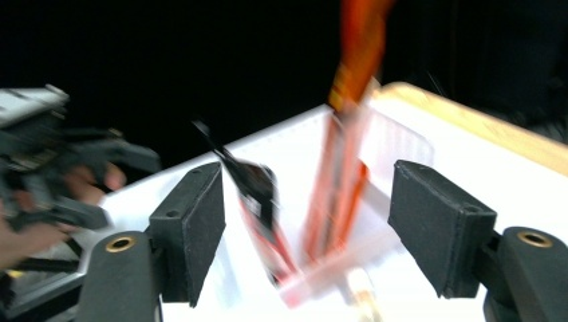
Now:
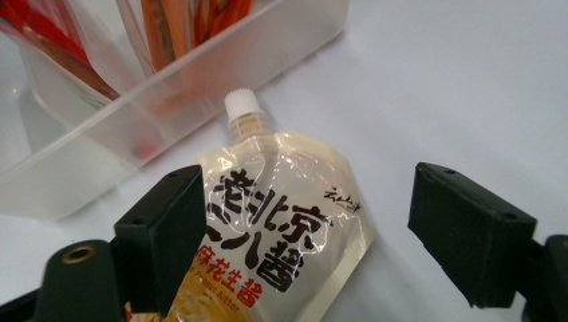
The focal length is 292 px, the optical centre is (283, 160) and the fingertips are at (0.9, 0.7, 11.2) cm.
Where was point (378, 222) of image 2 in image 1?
out of view
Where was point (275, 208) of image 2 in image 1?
out of view
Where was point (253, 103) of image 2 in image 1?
[366, 281]
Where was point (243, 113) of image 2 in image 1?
[360, 288]
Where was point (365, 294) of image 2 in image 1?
out of view
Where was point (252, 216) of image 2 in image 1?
out of view
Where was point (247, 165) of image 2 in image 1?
out of view
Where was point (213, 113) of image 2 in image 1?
[335, 279]
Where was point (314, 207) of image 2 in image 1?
out of view
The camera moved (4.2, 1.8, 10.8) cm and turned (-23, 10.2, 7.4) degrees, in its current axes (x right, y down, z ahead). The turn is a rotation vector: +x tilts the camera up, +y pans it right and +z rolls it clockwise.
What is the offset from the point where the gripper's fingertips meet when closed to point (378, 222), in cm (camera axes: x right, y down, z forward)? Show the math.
In image 1: out of view, so can't triangulate
Depth ≈ 13.0 cm
Right of the camera = (x - centre x) * depth / focal length = (378 - 283) * 13.0 / 292 = 4.2 cm
Down from the camera = (y - centre y) * depth / focal length = (222 - 160) * 13.0 / 292 = 2.8 cm
From the fingertips = (right, down, depth) - fingertips = (4.2, 2.8, 13.0) - (0.9, 0.7, 11.2) = (3.3, 2.1, 1.8) cm
If I closed now, would that point be between the fingertips? no
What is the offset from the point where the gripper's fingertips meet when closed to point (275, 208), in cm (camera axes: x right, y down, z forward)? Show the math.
In image 1: out of view, so can't triangulate
Depth ≈ 12.3 cm
Right of the camera = (x - centre x) * depth / focal length = (275 - 283) * 12.3 / 292 = -0.3 cm
Down from the camera = (y - centre y) * depth / focal length = (208 - 160) * 12.3 / 292 = 2.0 cm
From the fingertips = (right, down, depth) - fingertips = (-0.3, 2.0, 12.3) - (0.9, 0.7, 11.2) = (-1.2, 1.3, 1.1) cm
If I closed now, would that point be between the fingertips? maybe
